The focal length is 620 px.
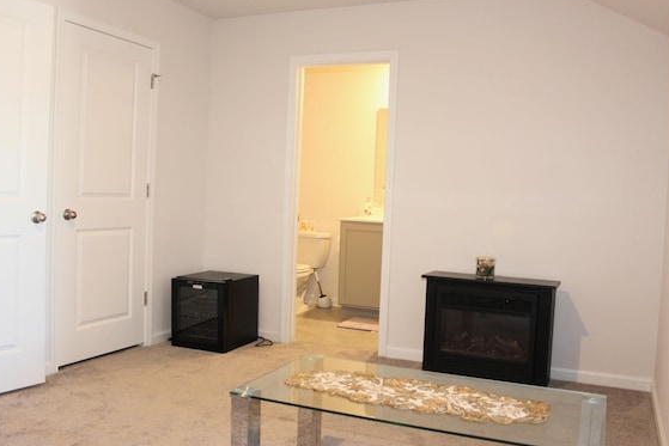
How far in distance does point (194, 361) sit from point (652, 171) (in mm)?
3070

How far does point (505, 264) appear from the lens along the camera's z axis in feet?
13.0

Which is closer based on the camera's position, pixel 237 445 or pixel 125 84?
pixel 237 445

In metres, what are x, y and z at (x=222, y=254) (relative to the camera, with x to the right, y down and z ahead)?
(-0.88, 0.24, 4.89)

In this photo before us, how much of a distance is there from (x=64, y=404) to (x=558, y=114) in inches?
128

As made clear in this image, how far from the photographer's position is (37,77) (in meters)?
3.32

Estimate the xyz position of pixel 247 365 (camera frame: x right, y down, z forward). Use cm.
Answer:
(-56, 92, 403)

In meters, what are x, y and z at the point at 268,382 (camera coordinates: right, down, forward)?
(-0.25, 0.61, 2.40)

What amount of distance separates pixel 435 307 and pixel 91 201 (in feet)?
7.33

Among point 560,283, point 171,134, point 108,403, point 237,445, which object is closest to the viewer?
point 237,445

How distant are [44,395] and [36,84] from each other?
64.4 inches

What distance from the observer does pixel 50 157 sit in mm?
3643

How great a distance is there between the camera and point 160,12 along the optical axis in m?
4.37

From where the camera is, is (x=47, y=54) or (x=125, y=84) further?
(x=125, y=84)

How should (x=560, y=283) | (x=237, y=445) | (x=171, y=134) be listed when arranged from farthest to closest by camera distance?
(x=171, y=134)
(x=560, y=283)
(x=237, y=445)

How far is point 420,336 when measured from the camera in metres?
4.22

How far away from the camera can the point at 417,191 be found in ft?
13.8

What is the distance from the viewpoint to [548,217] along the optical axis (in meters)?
3.85

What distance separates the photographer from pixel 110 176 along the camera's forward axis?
407 centimetres

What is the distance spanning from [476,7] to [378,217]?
236cm

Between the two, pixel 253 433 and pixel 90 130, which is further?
pixel 90 130

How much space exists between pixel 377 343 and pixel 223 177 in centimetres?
175

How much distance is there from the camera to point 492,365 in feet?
12.1
